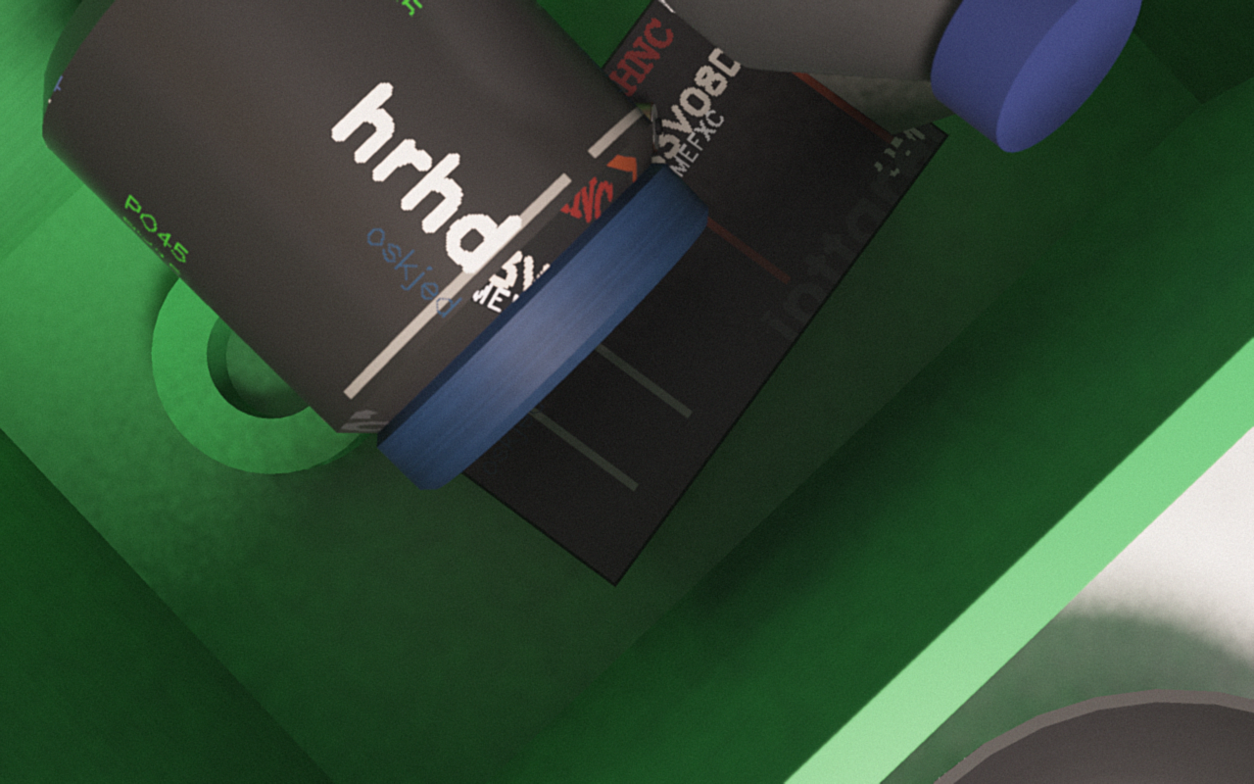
(1) Can you tell how far the jar seen at x=378, y=196 is from the camera, in cm? Just the number.
Solution: 24.6
(2) For this image, determine the depth of the surface at x=37, y=147. Report lengths in cm. Just the number.
Solution: 36.3
(3) Range to the surface at x=824, y=508, in cm? Just the number.
Solution: 33.8
(4) What distance separates the surface at x=179, y=287 from the jar seen at x=378, y=196, in cm? Just the number.
Solution: 15.5
(5) If you measured straight from the surface at x=465, y=731 to the surface at x=1034, y=705 with a ruler, what would you get, in cm? Just the number.
Solution: 14.8
(6) distance the surface at x=45, y=470 and the surface at x=23, y=522
Report lengths in cm. Just the number.
Solution: 4.0
(7) Estimate depth: the surface at x=465, y=731. Report lengths in cm. Just the number.
Solution: 40.1
(8) what is distance of the surface at x=23, y=522 to the camera
Report lengths in cm. Just the number.
Solution: 36.4
